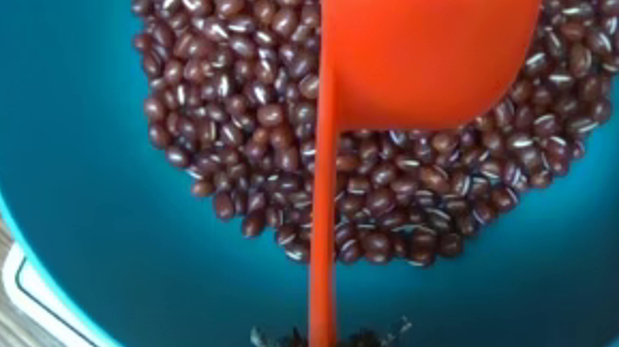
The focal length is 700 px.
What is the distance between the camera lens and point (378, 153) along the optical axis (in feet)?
0.59

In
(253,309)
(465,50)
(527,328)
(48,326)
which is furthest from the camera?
(48,326)

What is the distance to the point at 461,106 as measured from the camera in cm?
11.1

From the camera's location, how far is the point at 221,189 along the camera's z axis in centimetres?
19.3

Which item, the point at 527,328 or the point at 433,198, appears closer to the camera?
the point at 527,328

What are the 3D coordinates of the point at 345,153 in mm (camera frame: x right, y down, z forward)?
(10, -6, 182)

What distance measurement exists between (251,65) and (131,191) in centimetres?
4.4

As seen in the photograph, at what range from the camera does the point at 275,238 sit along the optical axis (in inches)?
7.53

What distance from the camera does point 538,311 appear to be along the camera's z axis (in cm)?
15.1

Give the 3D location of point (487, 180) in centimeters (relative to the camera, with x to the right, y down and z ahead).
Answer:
(4.7, 0.2, 18.2)

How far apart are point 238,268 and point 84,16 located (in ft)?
0.25

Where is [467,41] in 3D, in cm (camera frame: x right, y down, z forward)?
(2.4, -2.0, 10.3)

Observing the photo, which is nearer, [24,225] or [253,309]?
[24,225]

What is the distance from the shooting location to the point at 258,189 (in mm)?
193

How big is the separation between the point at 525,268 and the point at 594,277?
0.02 m

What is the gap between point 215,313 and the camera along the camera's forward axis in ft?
0.54

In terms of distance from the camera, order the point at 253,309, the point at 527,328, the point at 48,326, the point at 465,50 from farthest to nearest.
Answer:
the point at 48,326 → the point at 253,309 → the point at 527,328 → the point at 465,50

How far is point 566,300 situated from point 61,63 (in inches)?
5.12

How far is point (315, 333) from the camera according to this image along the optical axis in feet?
0.28

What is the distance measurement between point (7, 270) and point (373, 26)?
199mm

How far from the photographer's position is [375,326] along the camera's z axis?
0.17 metres

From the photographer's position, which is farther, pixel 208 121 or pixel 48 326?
pixel 48 326
